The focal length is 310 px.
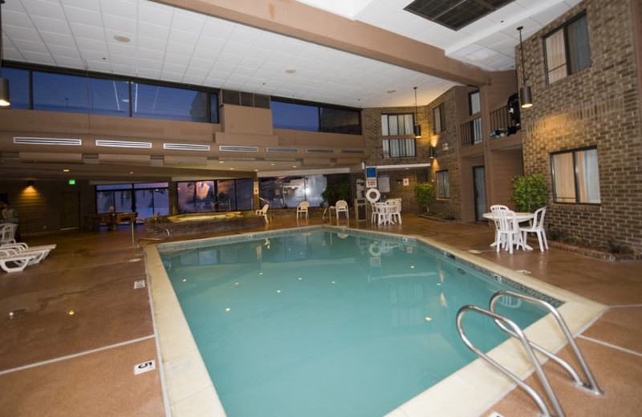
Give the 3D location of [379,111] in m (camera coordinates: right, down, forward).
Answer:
(2.34, -3.88, 12.33)

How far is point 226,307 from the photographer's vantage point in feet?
13.8

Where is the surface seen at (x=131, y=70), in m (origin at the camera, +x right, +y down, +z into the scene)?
(-4.69, -3.40, 7.59)

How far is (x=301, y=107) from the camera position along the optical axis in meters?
10.8

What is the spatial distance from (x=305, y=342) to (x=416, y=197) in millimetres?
11363

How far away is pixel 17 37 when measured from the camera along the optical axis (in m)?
5.86

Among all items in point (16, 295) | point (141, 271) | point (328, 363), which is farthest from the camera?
point (141, 271)

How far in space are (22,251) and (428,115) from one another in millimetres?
12786

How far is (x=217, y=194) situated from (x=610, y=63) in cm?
1558

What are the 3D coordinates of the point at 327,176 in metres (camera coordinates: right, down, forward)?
(0.31, -1.65, 15.62)

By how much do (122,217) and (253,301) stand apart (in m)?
11.7

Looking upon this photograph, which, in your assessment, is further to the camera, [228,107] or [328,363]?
[228,107]

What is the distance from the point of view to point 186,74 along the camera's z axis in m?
7.97

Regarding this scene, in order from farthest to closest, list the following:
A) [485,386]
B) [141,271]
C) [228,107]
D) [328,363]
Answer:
[228,107], [141,271], [328,363], [485,386]

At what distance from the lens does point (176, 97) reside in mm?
8531

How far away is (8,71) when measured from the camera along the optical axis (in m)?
6.86

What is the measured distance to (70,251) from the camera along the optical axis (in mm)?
7805

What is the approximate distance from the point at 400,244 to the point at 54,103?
883 cm

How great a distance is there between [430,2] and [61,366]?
6789 mm

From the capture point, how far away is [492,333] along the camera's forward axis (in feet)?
10.4

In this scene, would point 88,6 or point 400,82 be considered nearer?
point 88,6

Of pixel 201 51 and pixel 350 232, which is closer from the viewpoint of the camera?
pixel 201 51

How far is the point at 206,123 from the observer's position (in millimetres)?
8766
